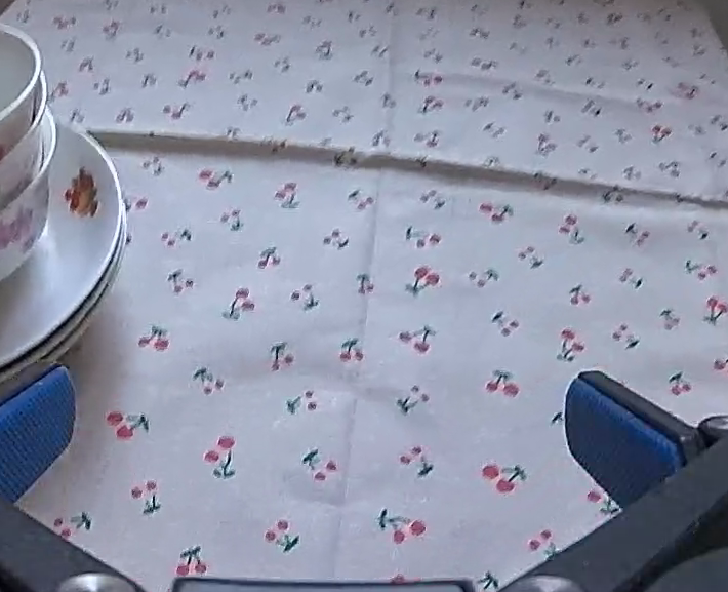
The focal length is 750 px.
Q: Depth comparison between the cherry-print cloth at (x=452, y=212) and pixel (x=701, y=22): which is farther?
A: Pixel (x=701, y=22), by depth.
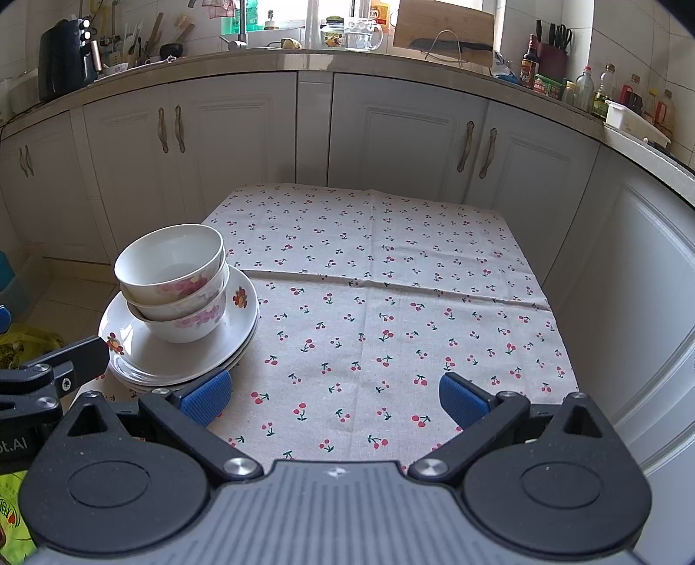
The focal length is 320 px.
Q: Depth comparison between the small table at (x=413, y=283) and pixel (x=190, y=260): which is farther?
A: The small table at (x=413, y=283), by depth.
